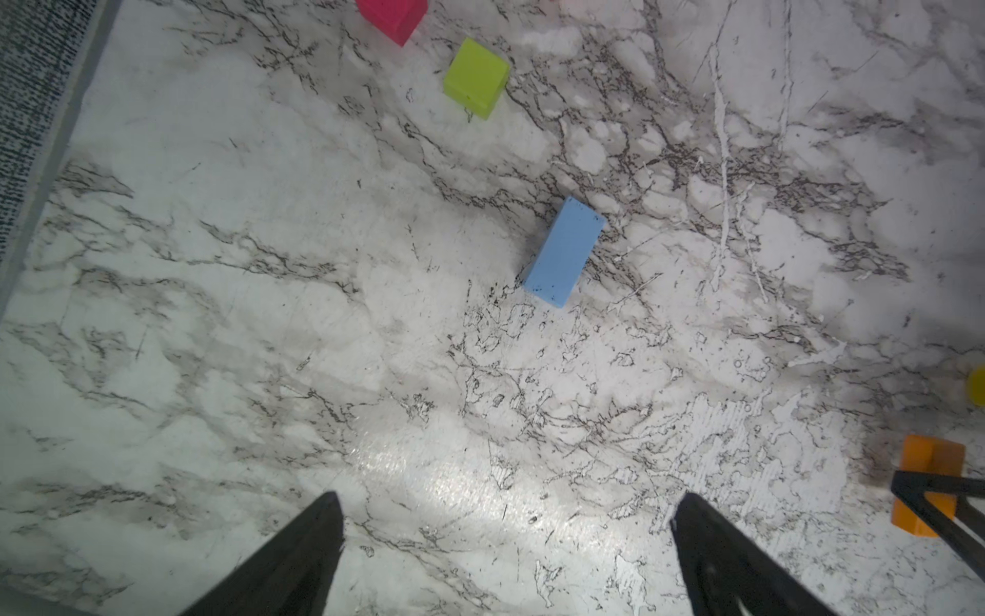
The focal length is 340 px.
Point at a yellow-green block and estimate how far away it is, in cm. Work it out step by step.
Pixel: (477, 75)
Edge pixels: (451, 64), (500, 92)
Size in the image = √((500 − 451)² + (92 − 64)²) = 56 px
True size ≈ 3.3 cm
Distance = focal length × true size / size in the image = 340 × 3.3 / 56 = 20.0 cm
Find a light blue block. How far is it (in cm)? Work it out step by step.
Pixel: (576, 227)
Edge pixels: (542, 298), (587, 206)
Size in the image = √((587 − 542)² + (298 − 206)²) = 102 px
True size ≈ 6.1 cm
Distance = focal length × true size / size in the image = 340 × 6.1 / 102 = 20.3 cm
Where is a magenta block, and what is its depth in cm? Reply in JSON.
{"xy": [401, 24], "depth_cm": 20.6}
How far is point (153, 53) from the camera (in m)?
0.206
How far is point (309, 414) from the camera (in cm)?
21.9
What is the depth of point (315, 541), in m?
0.080
